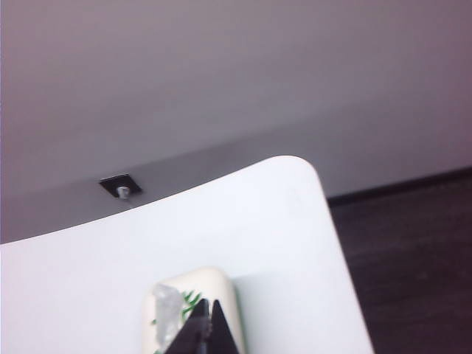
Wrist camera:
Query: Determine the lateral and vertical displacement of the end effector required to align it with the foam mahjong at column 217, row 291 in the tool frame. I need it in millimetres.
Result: 15 millimetres to the left and 170 millimetres down
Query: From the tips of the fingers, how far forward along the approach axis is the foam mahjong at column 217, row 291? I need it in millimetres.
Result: approximately 145 millimetres
